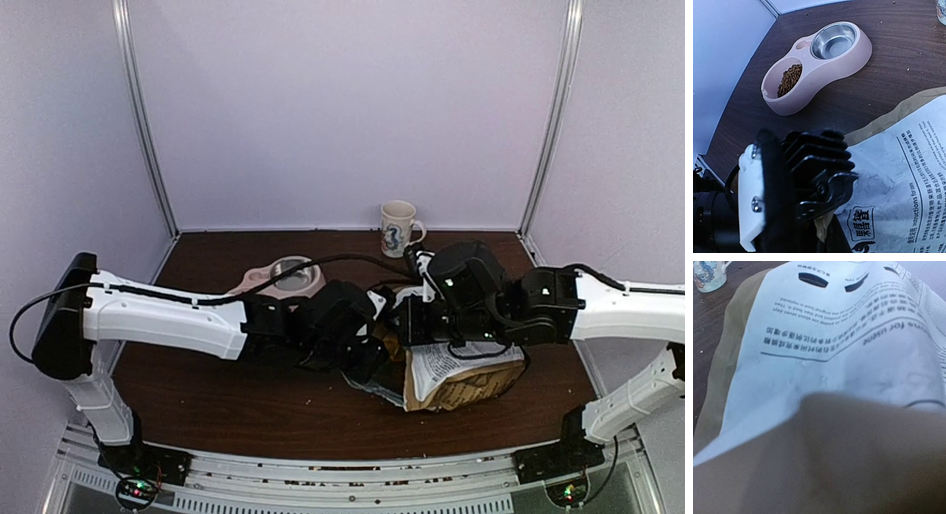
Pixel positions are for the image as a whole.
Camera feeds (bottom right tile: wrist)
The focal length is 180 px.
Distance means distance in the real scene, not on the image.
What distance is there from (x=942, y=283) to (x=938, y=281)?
1.4cm

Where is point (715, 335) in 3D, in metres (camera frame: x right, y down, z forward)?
(-0.187, -0.094, 0.273)

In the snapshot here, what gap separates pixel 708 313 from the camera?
0.292 meters

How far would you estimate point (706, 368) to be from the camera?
24.7cm

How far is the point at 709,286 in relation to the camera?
303 mm

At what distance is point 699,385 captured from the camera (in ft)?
0.772

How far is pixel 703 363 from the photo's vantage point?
0.821 ft

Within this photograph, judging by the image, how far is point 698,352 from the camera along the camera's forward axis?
0.843 ft

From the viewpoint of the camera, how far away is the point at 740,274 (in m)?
0.348

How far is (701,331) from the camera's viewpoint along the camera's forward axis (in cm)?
27.4

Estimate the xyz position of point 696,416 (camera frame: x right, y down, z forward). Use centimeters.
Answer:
(-18.2, 4.0, 21.7)

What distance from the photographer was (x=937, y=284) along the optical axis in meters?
0.371

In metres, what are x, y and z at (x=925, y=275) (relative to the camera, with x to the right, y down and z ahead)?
(0.301, -0.332, 0.385)
